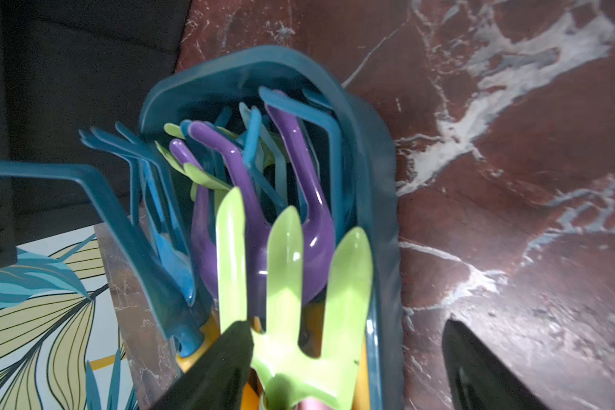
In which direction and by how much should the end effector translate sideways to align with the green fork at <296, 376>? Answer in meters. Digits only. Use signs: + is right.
-0.021
